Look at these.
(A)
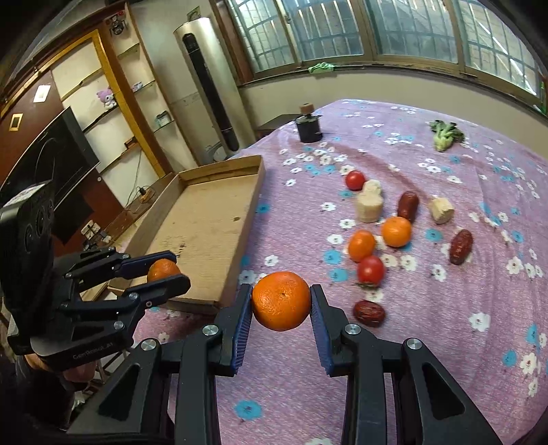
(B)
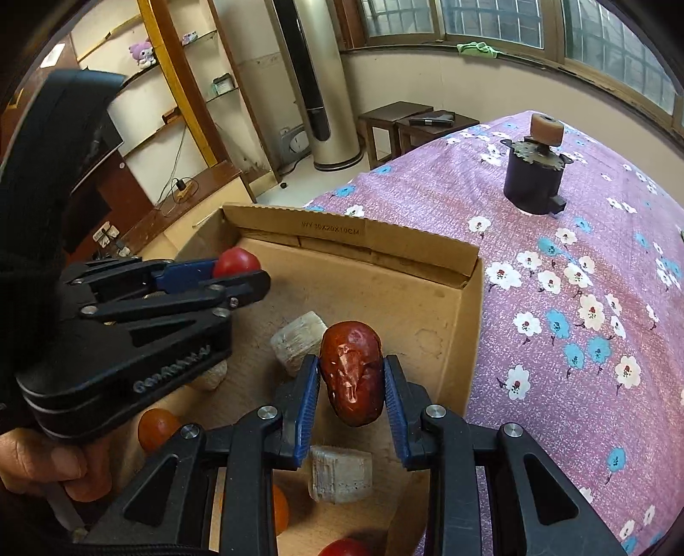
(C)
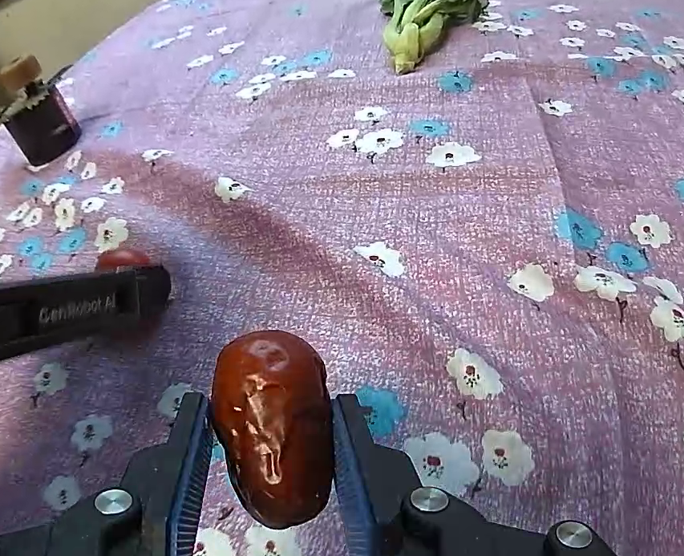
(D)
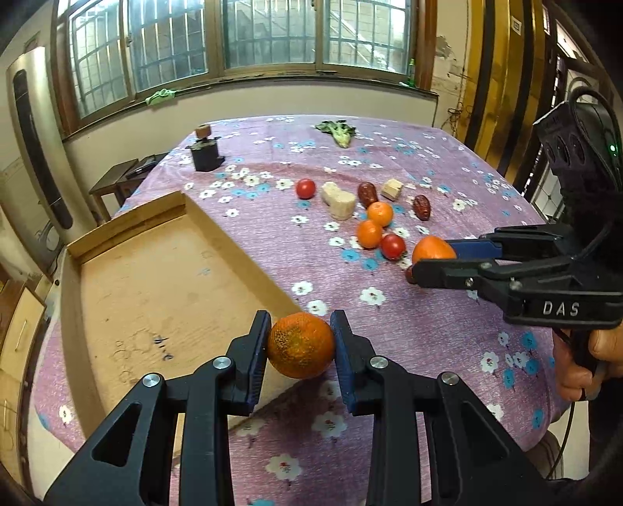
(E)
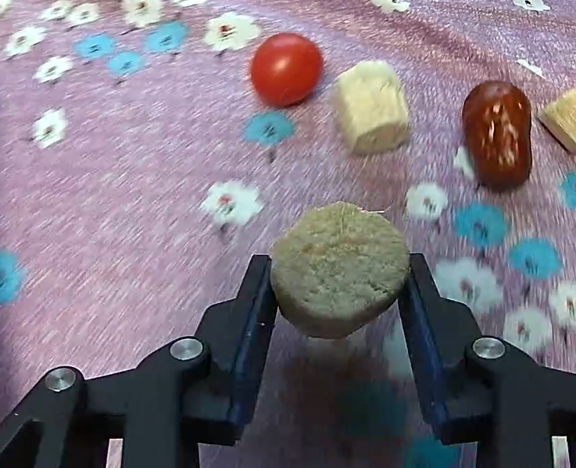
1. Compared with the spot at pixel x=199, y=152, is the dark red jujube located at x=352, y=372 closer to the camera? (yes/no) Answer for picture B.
yes
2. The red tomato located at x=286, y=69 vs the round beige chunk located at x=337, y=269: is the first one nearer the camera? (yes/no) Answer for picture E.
no
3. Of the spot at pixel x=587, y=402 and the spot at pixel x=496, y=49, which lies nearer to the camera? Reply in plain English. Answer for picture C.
Of the spot at pixel x=587, y=402 and the spot at pixel x=496, y=49, the shallower in depth is the spot at pixel x=587, y=402.
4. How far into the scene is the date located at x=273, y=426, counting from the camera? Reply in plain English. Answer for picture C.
The estimated depth of the date located at x=273, y=426 from the camera is 10.4 centimeters.
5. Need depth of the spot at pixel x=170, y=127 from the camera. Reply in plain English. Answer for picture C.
The spot at pixel x=170, y=127 has a depth from the camera of 33.6 centimeters.
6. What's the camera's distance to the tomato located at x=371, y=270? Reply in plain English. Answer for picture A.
From where the picture was taken, the tomato located at x=371, y=270 is about 18.1 centimeters away.
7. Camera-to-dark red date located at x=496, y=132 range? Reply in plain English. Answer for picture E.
The dark red date located at x=496, y=132 is at a depth of 14.9 centimeters.
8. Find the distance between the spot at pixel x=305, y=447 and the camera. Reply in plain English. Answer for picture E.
The camera sees the spot at pixel x=305, y=447 at a depth of 12.5 centimeters.
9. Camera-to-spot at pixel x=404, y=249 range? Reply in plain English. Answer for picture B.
The depth of the spot at pixel x=404, y=249 is 16.0 centimeters.
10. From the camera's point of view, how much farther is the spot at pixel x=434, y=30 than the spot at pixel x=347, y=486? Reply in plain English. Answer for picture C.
The camera's distance to the spot at pixel x=434, y=30 is greater than its distance to the spot at pixel x=347, y=486 by 23.8 centimeters.
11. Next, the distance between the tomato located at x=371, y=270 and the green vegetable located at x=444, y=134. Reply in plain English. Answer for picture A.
As the crow flies, the tomato located at x=371, y=270 to the green vegetable located at x=444, y=134 is 39.4 centimeters.
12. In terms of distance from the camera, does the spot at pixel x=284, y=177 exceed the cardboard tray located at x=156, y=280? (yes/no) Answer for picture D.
yes
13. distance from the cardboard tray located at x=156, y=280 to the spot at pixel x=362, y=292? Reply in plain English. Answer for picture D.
The direct distance between the cardboard tray located at x=156, y=280 and the spot at pixel x=362, y=292 works out to 22.4 centimeters.
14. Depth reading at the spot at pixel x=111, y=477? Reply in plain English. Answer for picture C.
The scene depth at the spot at pixel x=111, y=477 is 16.5 centimeters.
